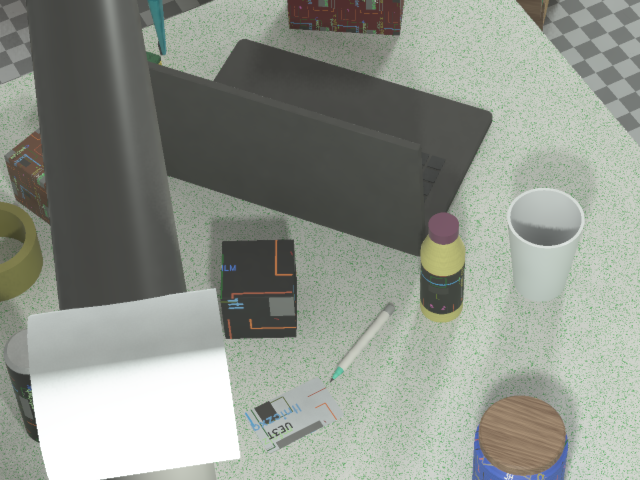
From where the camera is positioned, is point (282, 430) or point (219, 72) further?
point (219, 72)

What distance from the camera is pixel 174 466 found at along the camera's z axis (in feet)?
3.298

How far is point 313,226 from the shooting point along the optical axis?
196.1 cm

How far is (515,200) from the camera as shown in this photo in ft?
6.028

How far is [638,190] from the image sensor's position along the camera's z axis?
1.975m

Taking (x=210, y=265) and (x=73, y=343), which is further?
(x=210, y=265)

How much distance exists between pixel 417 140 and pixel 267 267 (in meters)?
0.273

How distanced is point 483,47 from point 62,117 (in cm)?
106.4

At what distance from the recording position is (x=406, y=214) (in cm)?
186.6

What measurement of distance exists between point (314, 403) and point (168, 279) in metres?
0.804

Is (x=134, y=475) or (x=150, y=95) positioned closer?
(x=134, y=475)

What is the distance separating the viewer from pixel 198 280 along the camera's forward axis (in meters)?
1.922

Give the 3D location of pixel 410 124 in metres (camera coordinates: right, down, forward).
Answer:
(0.100, -0.128, 2.028)

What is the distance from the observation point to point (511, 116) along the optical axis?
2046 mm

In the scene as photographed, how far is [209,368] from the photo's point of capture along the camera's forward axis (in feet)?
3.190

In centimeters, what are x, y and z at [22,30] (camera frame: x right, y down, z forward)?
(-52.7, -37.1, 324.4)

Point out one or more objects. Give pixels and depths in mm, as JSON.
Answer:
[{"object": "bottle", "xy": [442, 269], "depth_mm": 1806}, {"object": "laptop", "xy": [316, 147], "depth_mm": 1830}]

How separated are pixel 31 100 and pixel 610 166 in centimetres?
65.6
